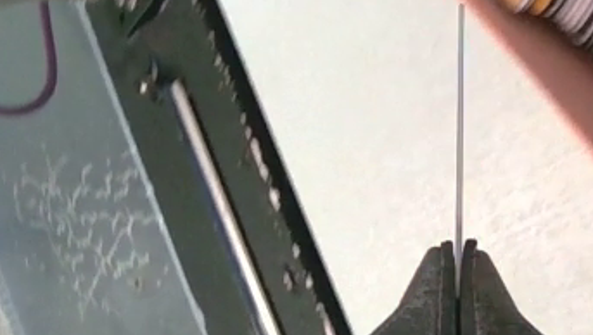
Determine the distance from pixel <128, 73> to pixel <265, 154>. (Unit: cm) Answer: Approximately 13.4 centimetres
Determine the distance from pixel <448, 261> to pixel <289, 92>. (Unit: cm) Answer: Approximately 26.6 centimetres
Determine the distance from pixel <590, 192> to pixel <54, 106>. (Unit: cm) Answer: Approximately 45.5 centimetres
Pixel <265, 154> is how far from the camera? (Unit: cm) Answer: Approximately 41.8 centimetres
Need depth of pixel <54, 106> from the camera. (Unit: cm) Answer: Approximately 60.9 centimetres
